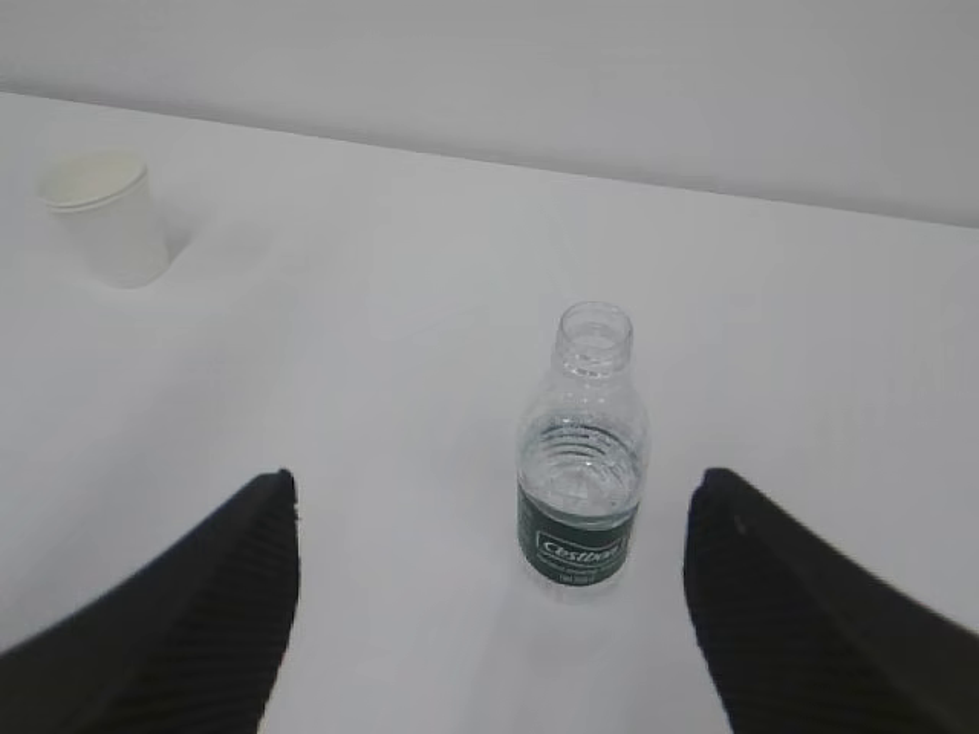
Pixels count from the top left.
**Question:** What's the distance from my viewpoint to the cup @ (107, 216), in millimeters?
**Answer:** 522 mm

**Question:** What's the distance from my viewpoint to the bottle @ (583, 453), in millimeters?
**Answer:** 317 mm

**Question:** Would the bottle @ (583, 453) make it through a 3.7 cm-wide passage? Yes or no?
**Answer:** no

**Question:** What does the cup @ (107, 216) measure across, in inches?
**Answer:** 2.5 in

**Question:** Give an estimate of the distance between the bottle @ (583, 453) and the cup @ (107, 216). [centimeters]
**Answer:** 39.0 cm

